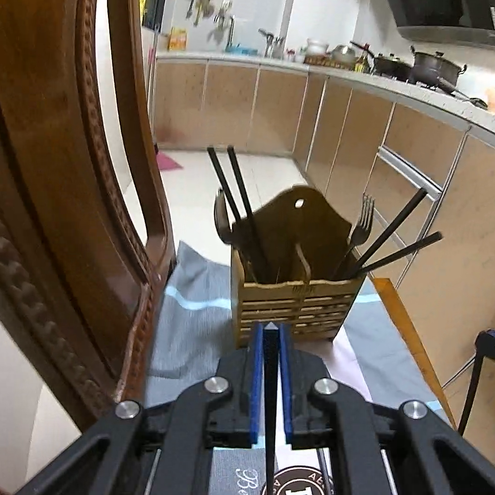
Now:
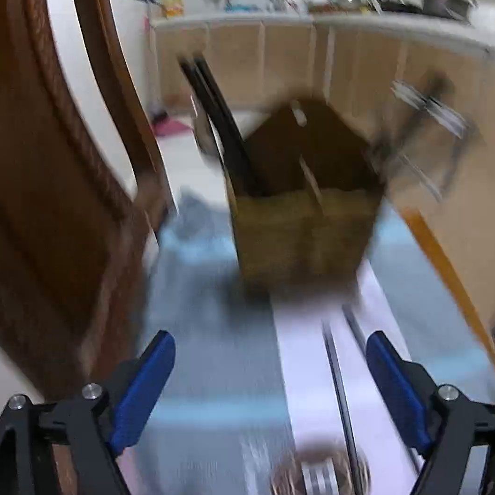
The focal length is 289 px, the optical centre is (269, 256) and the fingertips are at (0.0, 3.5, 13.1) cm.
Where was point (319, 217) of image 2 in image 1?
[307, 292]
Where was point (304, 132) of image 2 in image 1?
[299, 213]
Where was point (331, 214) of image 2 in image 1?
[318, 290]
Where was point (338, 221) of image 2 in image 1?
[322, 294]
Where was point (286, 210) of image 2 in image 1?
[280, 281]
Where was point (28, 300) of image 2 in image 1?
[75, 340]
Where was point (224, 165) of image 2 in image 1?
[233, 239]
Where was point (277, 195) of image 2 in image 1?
[273, 265]
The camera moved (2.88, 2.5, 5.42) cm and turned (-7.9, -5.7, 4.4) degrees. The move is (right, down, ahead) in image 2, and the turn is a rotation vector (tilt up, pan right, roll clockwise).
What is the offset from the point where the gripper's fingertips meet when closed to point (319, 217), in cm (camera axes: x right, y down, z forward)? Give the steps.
Match in image 1: (307, 292)
Lens distortion: small
Corrected for the turn = (307, 292) rotated by (7.9, 5.7, -4.4) degrees = (338, 248)
Shift in y = 248 − 217 = 31 px
Pixels from centre = 248 − 256 = -8 px
Depth = (focal length × move down − pixels from centre × move ahead) / shift = (289 × 2.5 − (-8) × 5.42) / 31 = (722.5 − (-43.36)) / 31 = 765.86 / 31 = 24.7 cm
Right of the camera = (x − centre x) × depth / focal length = (319 − 269) × 24.7 / 289 = 4.3 cm
Down from the camera = (y − centre y) × depth / focal length = (217 − 256) × 24.7 / 289 = -3.3 cm
From the fingertips = (right, down, depth) − fingertips = (4.3, -3.3, 24.7) − (0.0, 3.5, 13.1) = (4.3, -6.8, 11.6) cm
Between the fingers? no
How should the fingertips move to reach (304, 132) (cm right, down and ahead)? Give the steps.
Match in image 1: (299, 213)
Lens distortion: too large to triangulate
Depth by eye ≈ 24.6 cm
Right of the camera ≈ 3.1 cm
Down from the camera ≈ -11.4 cm
From the fingertips = (right, down, depth) − fingertips = (3.1, -11.4, 24.6) − (0.0, 3.5, 13.1) = (3.1, -14.9, 11.5) cm
Between the fingers? no
